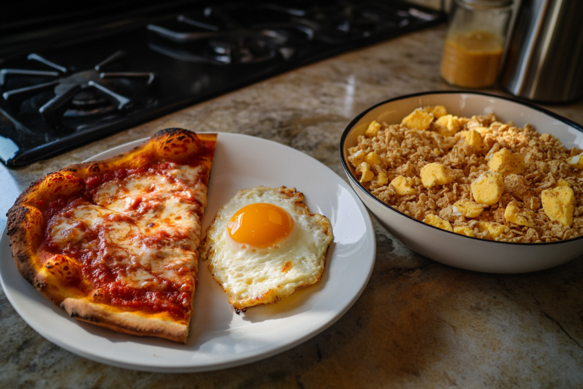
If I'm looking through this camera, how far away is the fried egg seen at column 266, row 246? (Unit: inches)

Depth: 16.3 inches.

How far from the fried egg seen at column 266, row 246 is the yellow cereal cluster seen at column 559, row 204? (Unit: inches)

That's roughly 8.5 inches.

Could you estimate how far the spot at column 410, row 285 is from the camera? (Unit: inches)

Somewhere near 16.0 inches.

